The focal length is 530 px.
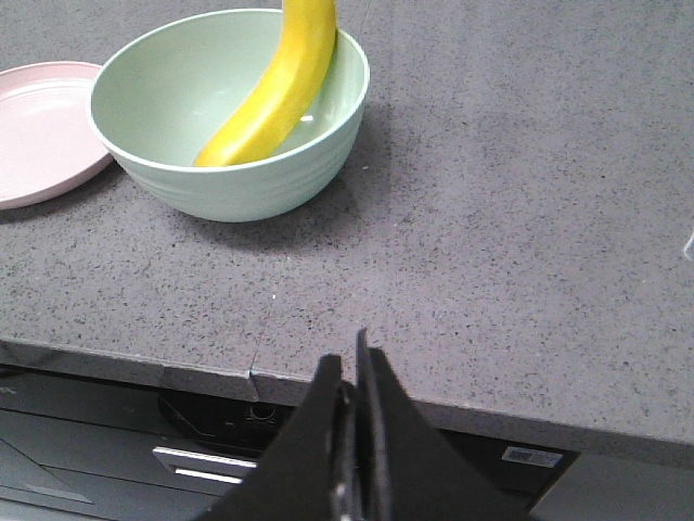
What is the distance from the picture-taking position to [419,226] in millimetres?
411

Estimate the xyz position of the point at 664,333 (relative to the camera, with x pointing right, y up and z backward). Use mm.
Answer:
(204, -55, -343)

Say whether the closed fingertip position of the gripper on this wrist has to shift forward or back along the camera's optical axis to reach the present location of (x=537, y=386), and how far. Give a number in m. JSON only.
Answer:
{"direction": "forward", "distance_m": 0.207}

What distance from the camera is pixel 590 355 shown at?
33.5cm

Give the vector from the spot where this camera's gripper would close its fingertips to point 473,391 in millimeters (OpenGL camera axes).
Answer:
(75, -54, -207)

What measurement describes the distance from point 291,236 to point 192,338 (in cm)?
10.6

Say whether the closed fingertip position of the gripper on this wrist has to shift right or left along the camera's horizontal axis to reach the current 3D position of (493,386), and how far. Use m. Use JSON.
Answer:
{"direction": "right", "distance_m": 0.088}

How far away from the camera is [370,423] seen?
0.283ft

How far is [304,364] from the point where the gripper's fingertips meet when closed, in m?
0.229

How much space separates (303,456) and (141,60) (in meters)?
0.416

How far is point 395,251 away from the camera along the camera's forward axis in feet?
1.299

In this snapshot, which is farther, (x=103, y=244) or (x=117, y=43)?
(x=117, y=43)

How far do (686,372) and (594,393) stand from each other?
6.0 centimetres

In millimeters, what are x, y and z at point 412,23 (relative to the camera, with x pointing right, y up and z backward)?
(78, 255, -610)

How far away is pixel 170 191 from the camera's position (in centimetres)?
34.1

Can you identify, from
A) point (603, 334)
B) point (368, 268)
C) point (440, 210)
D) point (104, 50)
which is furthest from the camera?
point (104, 50)

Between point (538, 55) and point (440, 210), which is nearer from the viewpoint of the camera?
point (440, 210)

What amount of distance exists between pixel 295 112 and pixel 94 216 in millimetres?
181

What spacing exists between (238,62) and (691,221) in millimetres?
382

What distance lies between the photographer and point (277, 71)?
16.09 inches

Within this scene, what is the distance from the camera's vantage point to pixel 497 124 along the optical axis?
48.8cm

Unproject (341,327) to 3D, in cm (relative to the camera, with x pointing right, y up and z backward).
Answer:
(-0.2, -5.3, -35.5)

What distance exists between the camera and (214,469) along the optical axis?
593 mm

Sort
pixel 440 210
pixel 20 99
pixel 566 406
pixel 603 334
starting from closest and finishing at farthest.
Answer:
pixel 566 406 → pixel 603 334 → pixel 440 210 → pixel 20 99

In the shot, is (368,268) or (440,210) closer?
(368,268)

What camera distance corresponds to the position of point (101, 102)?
0.379 metres

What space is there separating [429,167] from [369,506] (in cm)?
38.4
